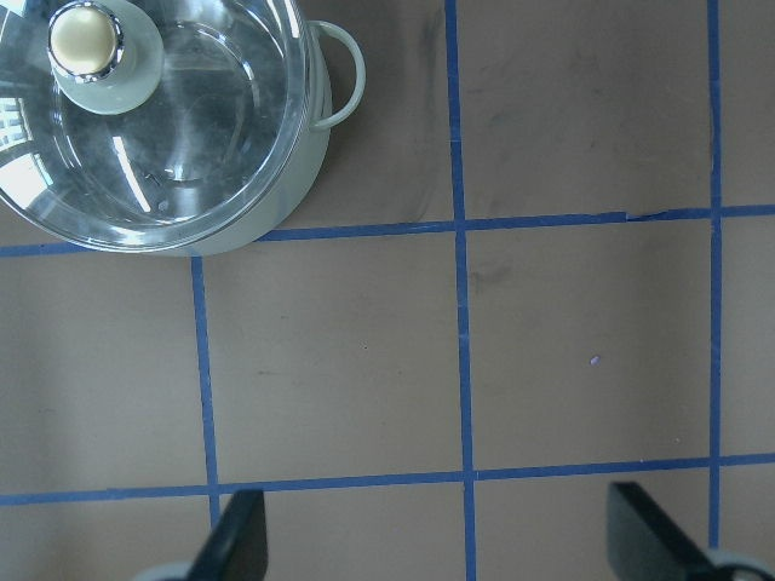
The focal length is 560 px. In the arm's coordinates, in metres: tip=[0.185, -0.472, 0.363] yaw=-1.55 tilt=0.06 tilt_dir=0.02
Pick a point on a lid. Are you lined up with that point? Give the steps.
Lid: at (183, 121)
Going straight down, the gripper lands at: (405, 338)
Offset right in the picture ≈ -0.177 m
Offset up in the picture ≈ 0.187 m
Picture right, in the arm's axes = (cos(yaw), sin(yaw)) = (cos(-1.55), sin(-1.55)) = (0.021, -1.000)
Picture up, in the arm's axes = (-sin(yaw), cos(yaw)) = (1.000, 0.021)
Move = offset right * picture right + offset up * picture up = -0.177 * (0.021, -1.000) + 0.187 * (1.000, 0.021) = (0.183, 0.181) m
New position = tip + move = (0.185, -0.472) + (0.183, 0.181) = (0.368, -0.291) m
Length of the move = sqrt(0.183^2 + 0.181^2) = 0.257 m
Lined up (within 0.02 m)? 0.257 >= 0.02, so no
